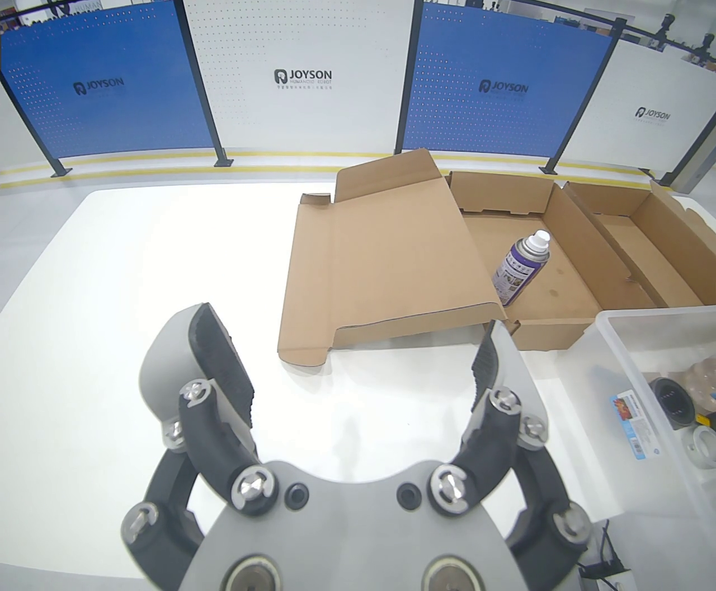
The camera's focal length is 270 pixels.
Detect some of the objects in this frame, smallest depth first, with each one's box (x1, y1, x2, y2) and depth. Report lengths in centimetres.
- purple spray can: [492, 229, 550, 307]; 31.4 cm
- cardboard box: [278, 149, 506, 366]; 38.8 cm
- cardboard box: [449, 172, 655, 350]; 42.2 cm
- white barrier panel: [185, 0, 413, 153]; 176.0 cm
- blue barrier panel: [403, 4, 610, 157]; 179.9 cm

